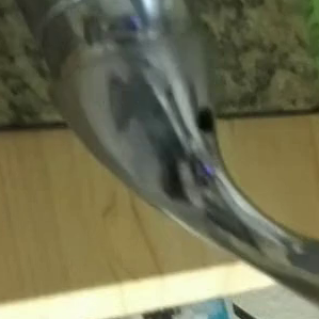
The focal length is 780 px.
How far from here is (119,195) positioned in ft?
0.871

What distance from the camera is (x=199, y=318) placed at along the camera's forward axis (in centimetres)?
68.3

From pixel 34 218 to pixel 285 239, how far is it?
0.289ft

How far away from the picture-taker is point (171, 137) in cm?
19.6

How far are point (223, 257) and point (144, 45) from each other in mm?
113

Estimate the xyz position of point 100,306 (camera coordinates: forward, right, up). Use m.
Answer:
(0.257, -0.020, -0.049)

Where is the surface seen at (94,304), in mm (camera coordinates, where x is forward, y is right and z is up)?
(254, -21, -48)

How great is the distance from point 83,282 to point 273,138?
110mm

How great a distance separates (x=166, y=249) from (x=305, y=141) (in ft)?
0.295

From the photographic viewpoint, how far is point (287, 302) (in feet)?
2.582

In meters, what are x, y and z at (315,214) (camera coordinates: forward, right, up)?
(0.321, 0.061, -0.023)

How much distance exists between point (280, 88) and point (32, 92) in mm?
116

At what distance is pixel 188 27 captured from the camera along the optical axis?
0.665 ft

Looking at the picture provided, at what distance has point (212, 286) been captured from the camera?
289 millimetres

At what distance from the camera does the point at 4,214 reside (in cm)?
23.7

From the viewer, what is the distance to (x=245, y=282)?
300mm

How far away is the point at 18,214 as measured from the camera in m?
0.240
